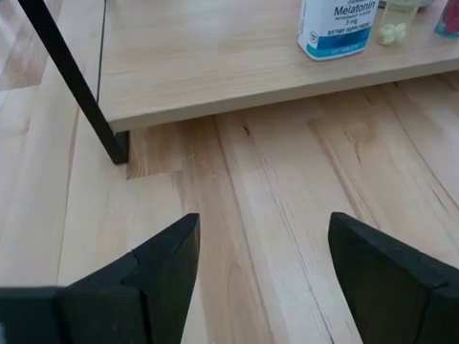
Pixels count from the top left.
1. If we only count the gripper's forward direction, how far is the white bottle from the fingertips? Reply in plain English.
The axial distance from the jaws to the white bottle is 14.7 centimeters.
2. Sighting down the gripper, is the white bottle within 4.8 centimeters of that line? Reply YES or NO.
NO
